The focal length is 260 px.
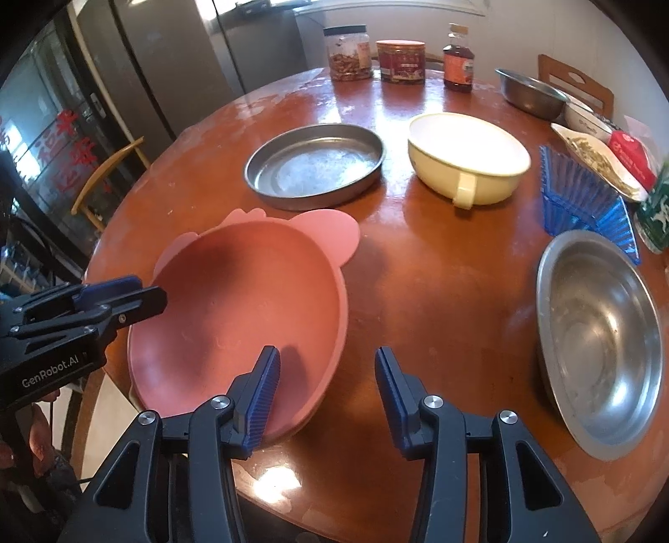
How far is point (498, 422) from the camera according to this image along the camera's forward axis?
0.061m

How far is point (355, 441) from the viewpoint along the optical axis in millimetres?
118

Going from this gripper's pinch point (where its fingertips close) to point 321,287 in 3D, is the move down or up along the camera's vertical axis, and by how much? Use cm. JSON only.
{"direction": "up", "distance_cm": 3.5}

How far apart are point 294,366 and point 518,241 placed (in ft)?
0.619

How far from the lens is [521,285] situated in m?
0.144

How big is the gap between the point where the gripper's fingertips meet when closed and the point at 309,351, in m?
0.012

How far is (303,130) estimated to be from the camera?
26.0cm

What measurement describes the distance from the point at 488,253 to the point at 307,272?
131 millimetres

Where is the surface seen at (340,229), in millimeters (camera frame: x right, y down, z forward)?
(5, -28, 129)

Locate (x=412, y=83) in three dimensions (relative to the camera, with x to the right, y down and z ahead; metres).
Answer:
(0.163, -0.401, 0.376)

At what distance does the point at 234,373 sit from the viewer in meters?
0.143

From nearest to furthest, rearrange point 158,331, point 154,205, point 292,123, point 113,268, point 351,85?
point 158,331 → point 113,268 → point 154,205 → point 292,123 → point 351,85

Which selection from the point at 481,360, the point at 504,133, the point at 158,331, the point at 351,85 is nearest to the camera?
the point at 481,360

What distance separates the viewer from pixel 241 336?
0.154 meters

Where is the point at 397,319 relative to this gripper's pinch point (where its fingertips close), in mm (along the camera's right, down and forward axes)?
(39, -16, 21)

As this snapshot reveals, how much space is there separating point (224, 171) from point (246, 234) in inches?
7.03

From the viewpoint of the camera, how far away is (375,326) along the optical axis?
0.150 meters

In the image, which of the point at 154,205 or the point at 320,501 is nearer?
the point at 320,501

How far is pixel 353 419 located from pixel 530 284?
15.1 cm

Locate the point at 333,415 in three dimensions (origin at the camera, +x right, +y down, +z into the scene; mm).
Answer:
(2, 71, 127)

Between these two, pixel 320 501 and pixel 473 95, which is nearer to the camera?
pixel 320 501

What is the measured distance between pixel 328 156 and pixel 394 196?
0.312 feet

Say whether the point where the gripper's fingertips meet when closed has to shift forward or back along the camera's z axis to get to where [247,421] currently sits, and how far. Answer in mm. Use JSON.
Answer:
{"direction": "back", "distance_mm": 58}

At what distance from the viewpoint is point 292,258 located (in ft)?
0.486

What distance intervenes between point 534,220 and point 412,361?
17.2 centimetres

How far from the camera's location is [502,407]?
0.110 m

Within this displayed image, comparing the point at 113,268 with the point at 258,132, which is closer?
the point at 113,268
